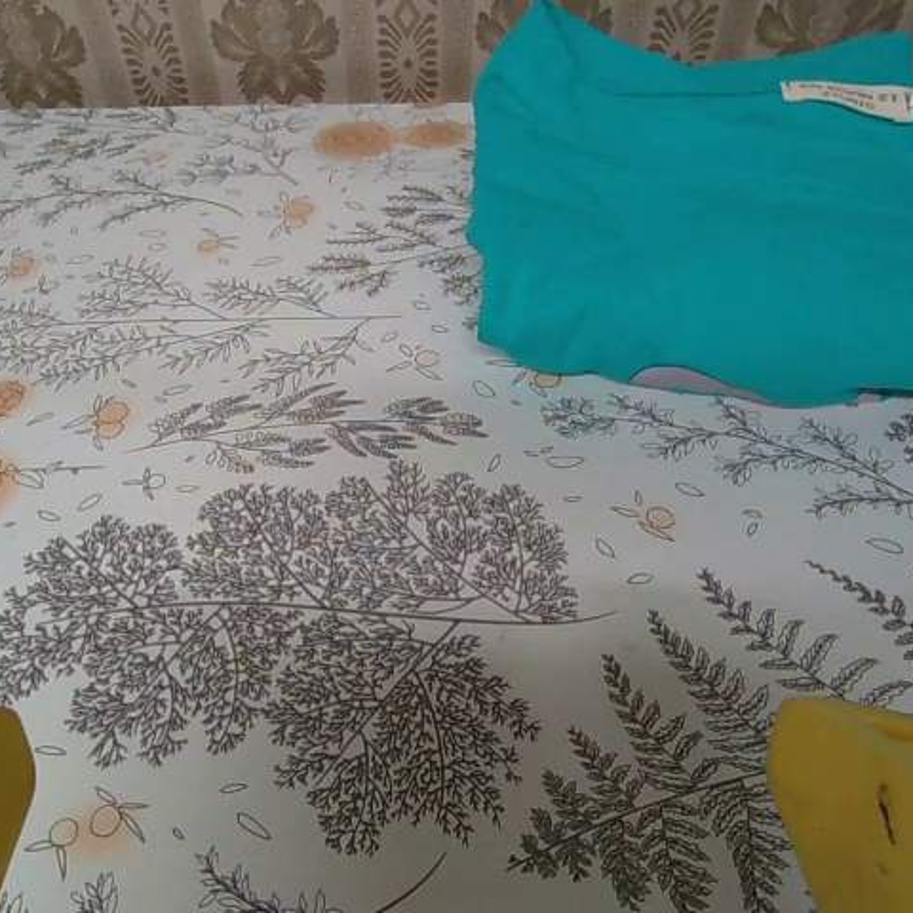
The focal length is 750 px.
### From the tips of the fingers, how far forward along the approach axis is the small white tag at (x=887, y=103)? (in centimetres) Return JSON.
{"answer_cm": 18.2}

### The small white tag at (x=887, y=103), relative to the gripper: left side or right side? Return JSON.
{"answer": "right"}

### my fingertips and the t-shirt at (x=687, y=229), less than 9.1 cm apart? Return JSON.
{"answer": false}

